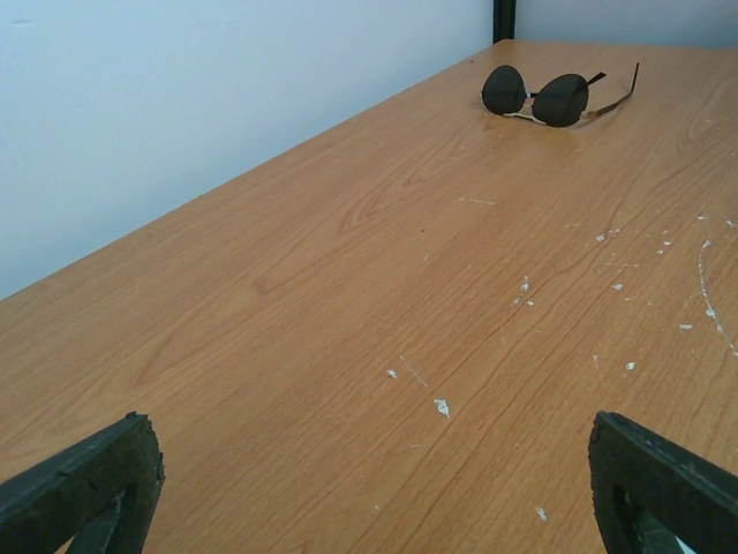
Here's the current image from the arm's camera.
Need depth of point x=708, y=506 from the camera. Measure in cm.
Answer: 6.0
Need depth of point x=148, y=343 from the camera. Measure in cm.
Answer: 33.2
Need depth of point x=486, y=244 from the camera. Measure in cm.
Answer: 35.9
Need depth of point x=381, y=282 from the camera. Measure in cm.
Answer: 34.4
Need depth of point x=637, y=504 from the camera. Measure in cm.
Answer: 7.8
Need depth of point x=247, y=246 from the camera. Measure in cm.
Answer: 41.2
